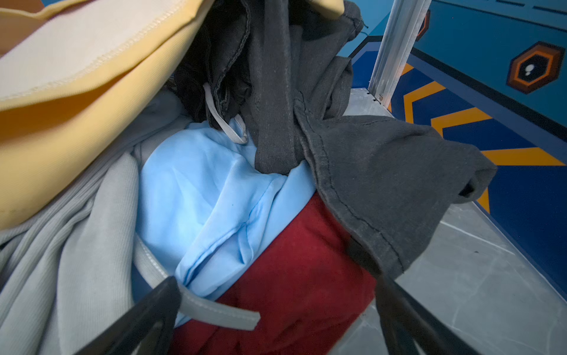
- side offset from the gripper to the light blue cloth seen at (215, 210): Left: 3.6 cm
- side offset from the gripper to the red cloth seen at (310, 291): Right: 2.3 cm
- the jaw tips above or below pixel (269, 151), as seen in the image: Below
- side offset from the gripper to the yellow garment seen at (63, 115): Left: 12.0 cm
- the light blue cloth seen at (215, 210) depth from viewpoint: 12.1 cm
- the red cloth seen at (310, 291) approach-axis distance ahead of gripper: 2.1 cm
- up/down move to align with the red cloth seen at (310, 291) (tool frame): Down: 3.6 cm
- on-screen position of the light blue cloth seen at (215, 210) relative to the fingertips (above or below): Above
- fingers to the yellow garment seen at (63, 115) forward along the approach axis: 5.5 cm
